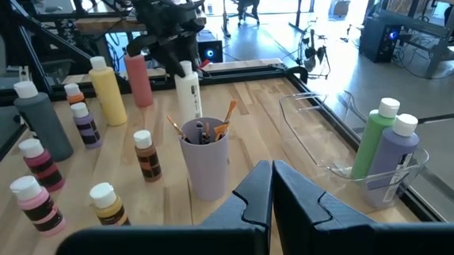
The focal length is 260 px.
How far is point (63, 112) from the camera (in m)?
0.669
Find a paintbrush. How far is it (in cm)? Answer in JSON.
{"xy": [180, 131], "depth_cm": 38.6}
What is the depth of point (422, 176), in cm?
164.8
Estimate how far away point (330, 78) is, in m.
2.848
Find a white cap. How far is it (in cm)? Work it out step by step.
Pixel: (25, 187)
Opposite edges: (19, 178), (32, 198)
Span in the image = sqrt((32 - 19)**2 + (198 - 178)**2) = 24 px
Actual span ~ 3.2 cm
Depth = focal length * actual span / span in the image = 260 * 3.2 / 24 = 34.7 cm
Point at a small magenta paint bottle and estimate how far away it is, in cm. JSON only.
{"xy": [36, 203], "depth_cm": 34.8}
